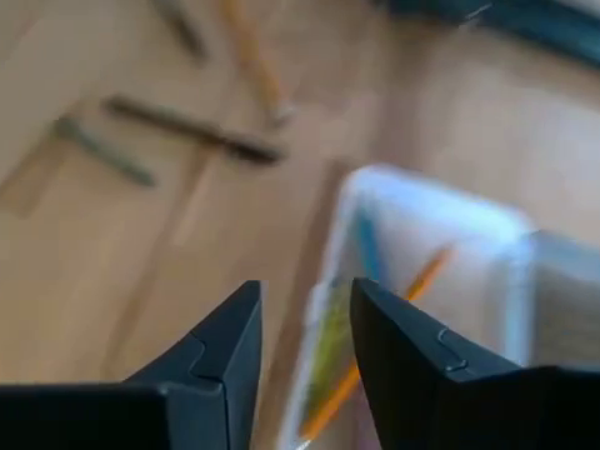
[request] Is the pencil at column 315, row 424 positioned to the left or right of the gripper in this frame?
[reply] right
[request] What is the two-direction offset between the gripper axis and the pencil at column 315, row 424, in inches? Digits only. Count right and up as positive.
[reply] (0.9, -5.7)
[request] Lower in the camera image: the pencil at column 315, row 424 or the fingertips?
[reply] the pencil at column 315, row 424
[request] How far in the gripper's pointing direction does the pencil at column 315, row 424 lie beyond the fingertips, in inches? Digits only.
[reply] 3.7
